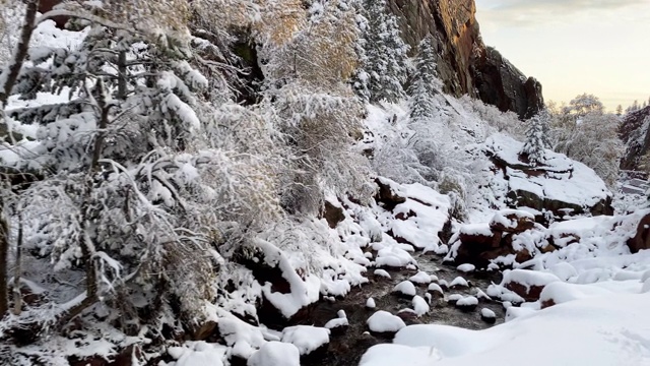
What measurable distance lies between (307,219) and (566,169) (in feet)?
86.1

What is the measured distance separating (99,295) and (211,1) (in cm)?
582

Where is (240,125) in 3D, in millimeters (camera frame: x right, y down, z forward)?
(-1750, -1184, 8492)

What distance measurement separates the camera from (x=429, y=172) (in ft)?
89.1

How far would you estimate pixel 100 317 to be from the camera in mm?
6910

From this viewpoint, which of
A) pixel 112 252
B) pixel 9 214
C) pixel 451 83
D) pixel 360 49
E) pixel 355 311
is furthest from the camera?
pixel 451 83

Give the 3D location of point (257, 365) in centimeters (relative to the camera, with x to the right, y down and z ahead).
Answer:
(-123, 332, 749)

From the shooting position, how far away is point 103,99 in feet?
20.6

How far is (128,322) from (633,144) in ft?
314

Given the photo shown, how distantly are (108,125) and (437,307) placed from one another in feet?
31.6

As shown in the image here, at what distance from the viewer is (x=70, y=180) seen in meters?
5.71

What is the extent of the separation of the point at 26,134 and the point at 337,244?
30.3 feet

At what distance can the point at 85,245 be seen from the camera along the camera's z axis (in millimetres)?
6121

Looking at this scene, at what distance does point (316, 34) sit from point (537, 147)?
24295mm

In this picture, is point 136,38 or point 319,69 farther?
point 319,69

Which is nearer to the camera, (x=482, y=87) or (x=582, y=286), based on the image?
(x=582, y=286)

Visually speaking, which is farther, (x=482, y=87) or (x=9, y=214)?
(x=482, y=87)

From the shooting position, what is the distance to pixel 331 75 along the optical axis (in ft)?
44.2

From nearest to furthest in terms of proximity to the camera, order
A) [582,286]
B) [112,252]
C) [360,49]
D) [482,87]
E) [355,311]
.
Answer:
[112,252], [582,286], [355,311], [360,49], [482,87]

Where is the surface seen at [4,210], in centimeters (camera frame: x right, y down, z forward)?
(-411, 36, 528)

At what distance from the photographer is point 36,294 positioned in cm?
653

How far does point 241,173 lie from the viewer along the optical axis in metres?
6.57

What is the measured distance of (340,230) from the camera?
15812 millimetres
